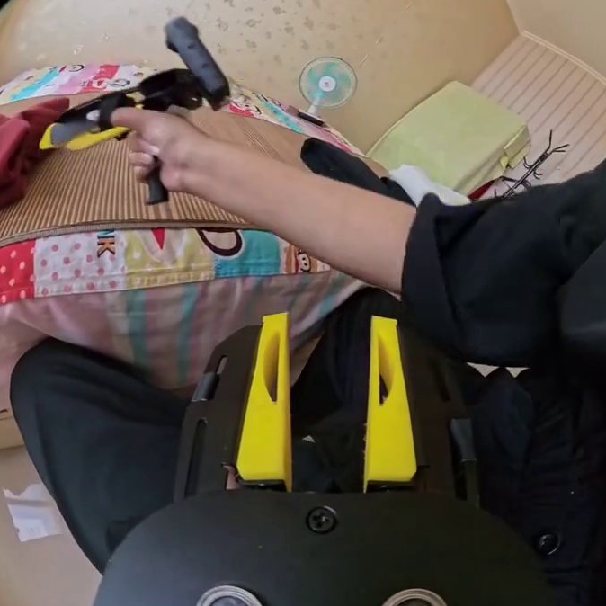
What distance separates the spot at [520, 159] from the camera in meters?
The depth is 1.54 m.
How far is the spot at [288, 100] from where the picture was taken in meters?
Estimated at 1.44 m.
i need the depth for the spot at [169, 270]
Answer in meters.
Maybe 0.28 m.
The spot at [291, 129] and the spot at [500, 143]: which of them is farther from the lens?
I'd go with the spot at [500, 143].
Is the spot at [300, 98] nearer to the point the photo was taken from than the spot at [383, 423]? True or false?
false
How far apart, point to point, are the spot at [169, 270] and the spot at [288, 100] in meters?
About 1.78 m apart.
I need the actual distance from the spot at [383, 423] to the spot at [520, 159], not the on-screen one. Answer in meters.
approx 2.76 m
